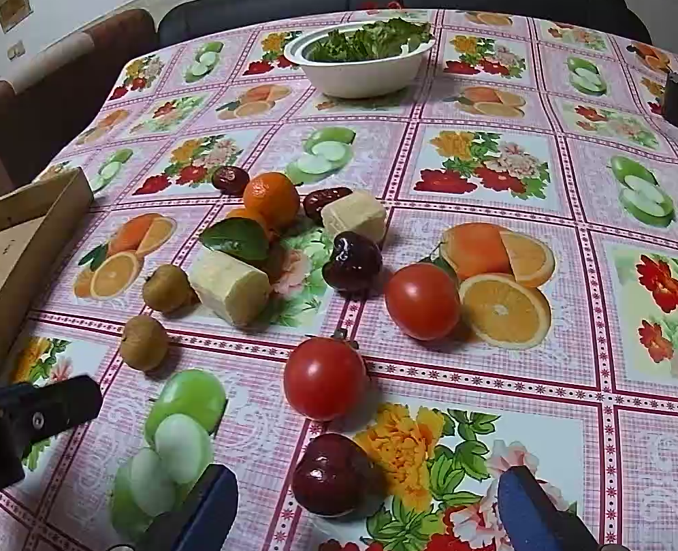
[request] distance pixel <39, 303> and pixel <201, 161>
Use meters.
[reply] 0.185 m
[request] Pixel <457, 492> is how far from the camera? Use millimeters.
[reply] 135 mm
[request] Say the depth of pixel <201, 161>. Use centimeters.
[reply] 36.1 cm
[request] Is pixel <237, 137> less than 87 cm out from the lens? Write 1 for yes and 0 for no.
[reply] 1
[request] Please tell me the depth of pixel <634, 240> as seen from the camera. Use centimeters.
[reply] 21.8 cm
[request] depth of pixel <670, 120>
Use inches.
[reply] 13.5 in
